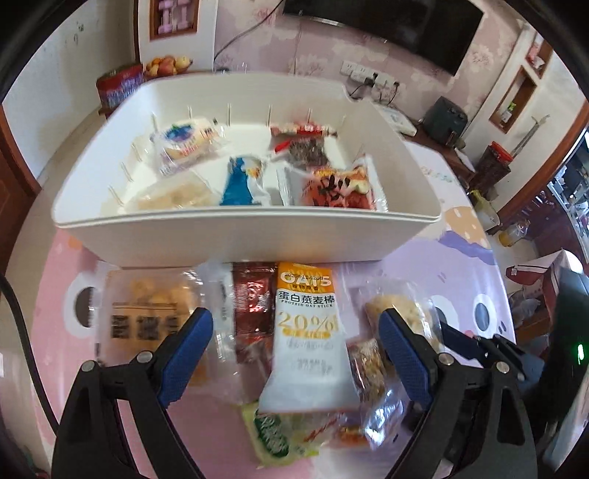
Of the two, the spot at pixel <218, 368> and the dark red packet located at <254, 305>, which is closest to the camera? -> the spot at pixel <218, 368>
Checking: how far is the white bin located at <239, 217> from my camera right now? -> about 0.123 metres
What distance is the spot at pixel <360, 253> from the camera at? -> about 0.196 metres
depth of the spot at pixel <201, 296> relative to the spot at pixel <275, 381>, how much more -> about 0.046 metres
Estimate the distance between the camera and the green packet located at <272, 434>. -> about 0.120 metres
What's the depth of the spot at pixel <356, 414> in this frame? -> about 0.125 metres
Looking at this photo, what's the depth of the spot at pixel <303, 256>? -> about 0.187 metres
